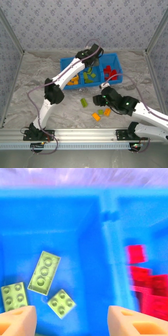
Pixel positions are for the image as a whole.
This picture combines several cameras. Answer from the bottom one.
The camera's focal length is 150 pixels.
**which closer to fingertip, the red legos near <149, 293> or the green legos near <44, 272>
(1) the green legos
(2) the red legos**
1

